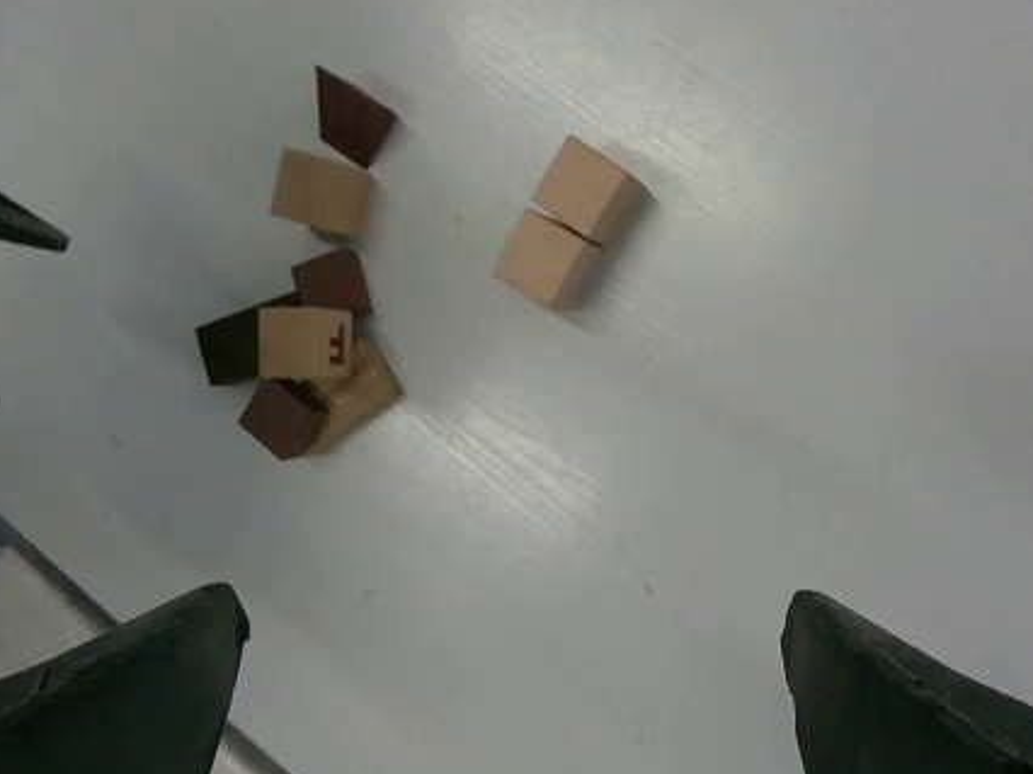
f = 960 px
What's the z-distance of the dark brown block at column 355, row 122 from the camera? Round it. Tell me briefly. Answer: Depth: 42 cm.
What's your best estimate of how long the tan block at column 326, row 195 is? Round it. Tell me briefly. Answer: It measures roughly 4 cm.
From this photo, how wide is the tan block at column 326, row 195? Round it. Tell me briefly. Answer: 3 cm, roughly.
